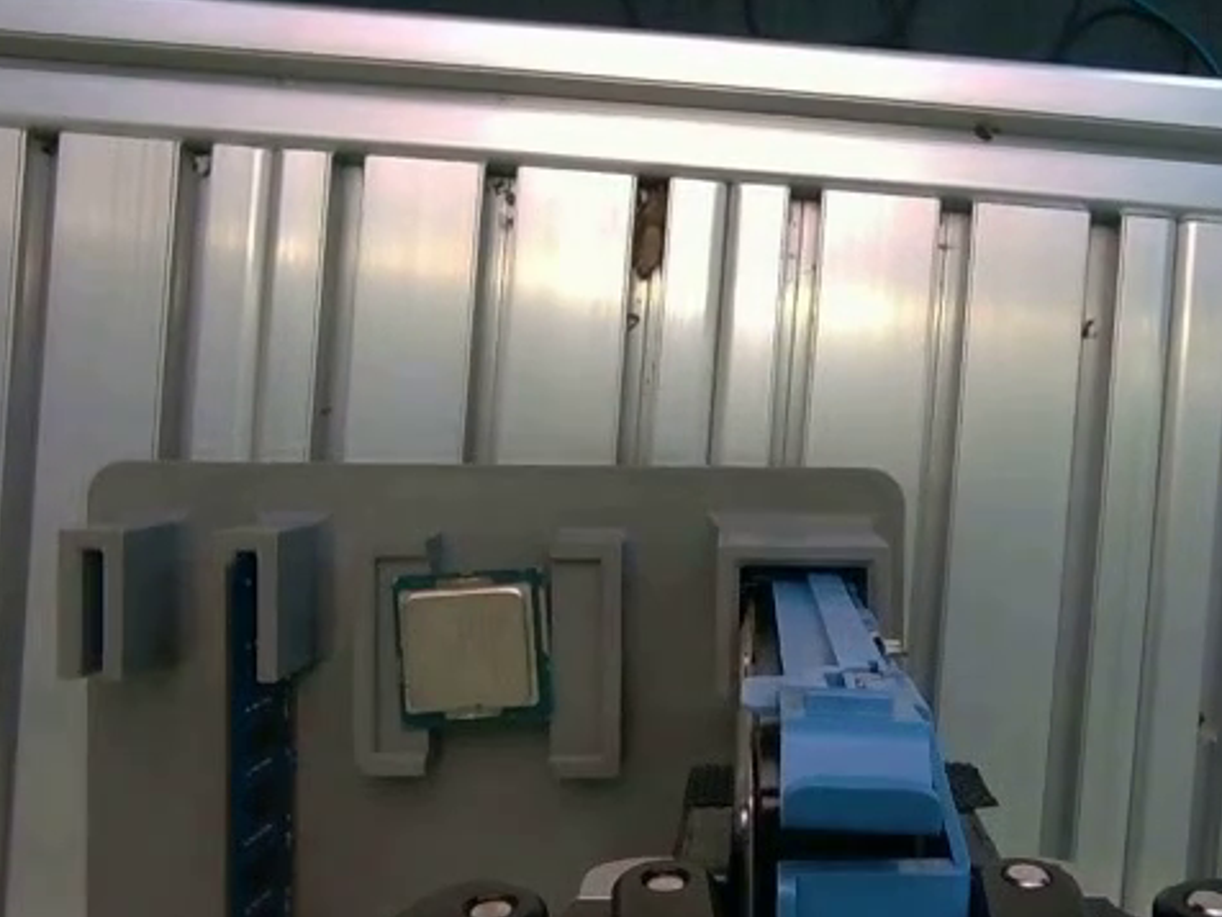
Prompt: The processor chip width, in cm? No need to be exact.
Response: 3 centimeters

